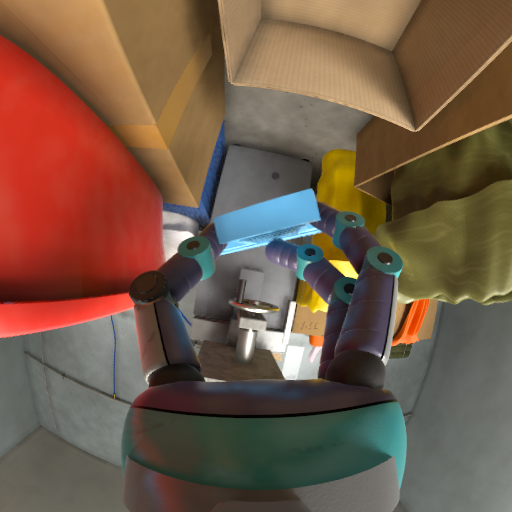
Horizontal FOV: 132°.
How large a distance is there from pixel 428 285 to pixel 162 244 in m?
0.56

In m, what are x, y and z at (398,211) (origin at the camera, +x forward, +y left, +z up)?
(0.429, -0.325, 0.102)

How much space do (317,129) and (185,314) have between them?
4.306ft

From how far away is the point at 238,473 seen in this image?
2.2cm

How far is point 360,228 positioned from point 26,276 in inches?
8.66

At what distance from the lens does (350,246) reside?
84 mm

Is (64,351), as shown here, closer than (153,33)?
No

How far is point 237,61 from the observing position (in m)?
0.22

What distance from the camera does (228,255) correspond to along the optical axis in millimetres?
749

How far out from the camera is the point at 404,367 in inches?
61.26

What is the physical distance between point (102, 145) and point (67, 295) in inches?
7.01

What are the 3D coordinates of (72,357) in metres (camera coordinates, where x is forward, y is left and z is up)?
(1.270, 1.532, -0.848)

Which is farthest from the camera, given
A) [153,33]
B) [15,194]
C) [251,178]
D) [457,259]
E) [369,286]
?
[251,178]

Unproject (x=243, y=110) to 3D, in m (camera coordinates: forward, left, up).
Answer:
(0.586, 0.039, 0.450)

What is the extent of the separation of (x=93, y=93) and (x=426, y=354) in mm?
2620

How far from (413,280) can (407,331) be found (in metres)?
0.79

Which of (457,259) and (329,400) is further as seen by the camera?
(457,259)

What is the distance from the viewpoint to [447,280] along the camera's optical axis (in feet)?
0.85

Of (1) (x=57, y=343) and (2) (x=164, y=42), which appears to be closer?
(2) (x=164, y=42)

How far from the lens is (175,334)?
0.212ft

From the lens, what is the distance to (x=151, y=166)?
0.34m

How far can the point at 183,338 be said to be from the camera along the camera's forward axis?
66 mm

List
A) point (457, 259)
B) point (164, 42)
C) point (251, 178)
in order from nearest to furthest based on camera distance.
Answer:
point (164, 42) < point (457, 259) < point (251, 178)
